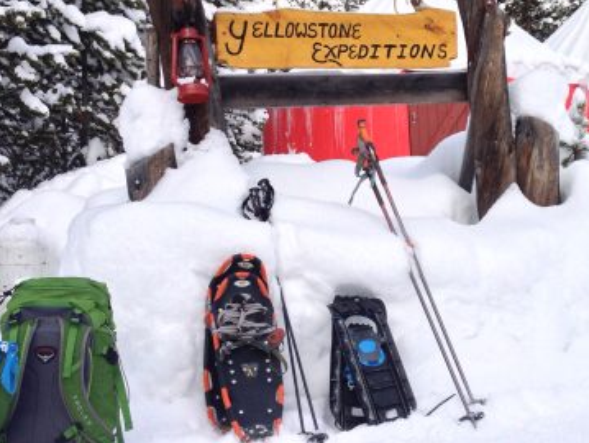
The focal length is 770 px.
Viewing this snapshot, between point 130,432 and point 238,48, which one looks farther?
point 238,48

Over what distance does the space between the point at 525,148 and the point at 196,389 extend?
2750 millimetres

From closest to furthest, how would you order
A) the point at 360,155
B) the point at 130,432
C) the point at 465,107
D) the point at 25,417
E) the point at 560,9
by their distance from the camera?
the point at 25,417
the point at 130,432
the point at 360,155
the point at 465,107
the point at 560,9

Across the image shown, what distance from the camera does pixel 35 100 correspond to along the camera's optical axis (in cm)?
1138

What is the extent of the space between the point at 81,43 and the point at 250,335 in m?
9.37

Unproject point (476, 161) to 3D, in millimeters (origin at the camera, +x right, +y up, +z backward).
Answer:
(1299, 427, -5416)

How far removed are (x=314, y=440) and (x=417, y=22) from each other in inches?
121

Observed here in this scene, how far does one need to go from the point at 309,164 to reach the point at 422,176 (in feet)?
2.94

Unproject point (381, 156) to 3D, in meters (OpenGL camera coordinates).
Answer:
(1.62, 1.20, -14.18)

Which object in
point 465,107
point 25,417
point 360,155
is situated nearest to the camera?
point 25,417

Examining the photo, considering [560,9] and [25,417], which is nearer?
[25,417]

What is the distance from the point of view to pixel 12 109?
11775 millimetres

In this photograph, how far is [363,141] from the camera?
4689 millimetres

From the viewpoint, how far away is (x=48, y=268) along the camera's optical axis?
26.2 ft

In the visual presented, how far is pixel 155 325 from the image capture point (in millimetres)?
4220

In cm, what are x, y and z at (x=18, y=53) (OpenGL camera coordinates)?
(-394, 241, -1119)

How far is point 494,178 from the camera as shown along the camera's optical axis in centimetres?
532

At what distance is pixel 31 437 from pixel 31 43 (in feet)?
33.0

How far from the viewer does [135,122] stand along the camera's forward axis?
4.88m

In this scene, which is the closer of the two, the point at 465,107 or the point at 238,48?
the point at 238,48

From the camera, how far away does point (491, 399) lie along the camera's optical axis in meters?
3.99

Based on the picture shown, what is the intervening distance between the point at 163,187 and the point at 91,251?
637 mm

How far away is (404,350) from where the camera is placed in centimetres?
437
